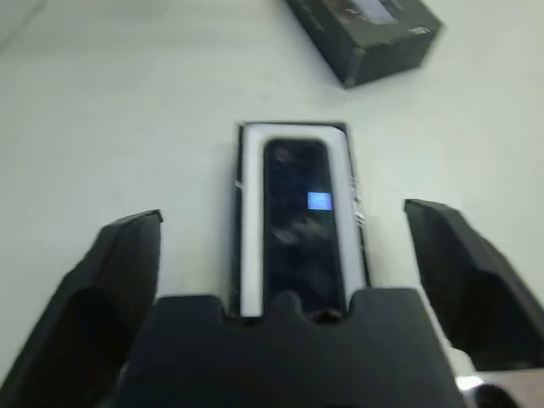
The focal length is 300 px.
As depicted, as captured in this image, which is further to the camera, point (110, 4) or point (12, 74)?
point (110, 4)

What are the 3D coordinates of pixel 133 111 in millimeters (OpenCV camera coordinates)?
(-72, -48, 167)

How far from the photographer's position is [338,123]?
0.444ft

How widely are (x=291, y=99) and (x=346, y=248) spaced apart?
9.8cm

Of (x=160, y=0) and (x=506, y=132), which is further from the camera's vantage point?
(x=160, y=0)

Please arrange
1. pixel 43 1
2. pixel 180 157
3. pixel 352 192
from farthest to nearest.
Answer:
1. pixel 43 1
2. pixel 180 157
3. pixel 352 192

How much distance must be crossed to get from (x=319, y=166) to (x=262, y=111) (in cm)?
6.0

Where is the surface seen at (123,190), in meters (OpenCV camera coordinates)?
(-0.068, -0.006, 0.146)

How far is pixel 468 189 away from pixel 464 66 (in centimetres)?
9.0

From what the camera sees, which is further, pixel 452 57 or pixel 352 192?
pixel 452 57

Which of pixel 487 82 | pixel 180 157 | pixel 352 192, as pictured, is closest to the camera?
pixel 352 192

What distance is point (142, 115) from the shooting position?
0.17 m

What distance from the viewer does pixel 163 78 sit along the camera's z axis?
0.585ft

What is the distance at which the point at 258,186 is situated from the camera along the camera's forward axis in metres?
0.12

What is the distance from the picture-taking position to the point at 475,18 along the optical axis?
8.17 inches

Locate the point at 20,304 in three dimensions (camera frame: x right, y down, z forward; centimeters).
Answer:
(-9.8, 3.9, 12.2)

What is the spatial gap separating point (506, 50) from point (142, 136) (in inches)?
9.15

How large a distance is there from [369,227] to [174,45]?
0.16 m

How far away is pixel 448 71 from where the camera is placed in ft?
0.60

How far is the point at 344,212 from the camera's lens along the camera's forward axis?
0.383 ft

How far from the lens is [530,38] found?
0.658ft

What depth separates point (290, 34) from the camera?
0.20m

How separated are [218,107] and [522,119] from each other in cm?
17.2
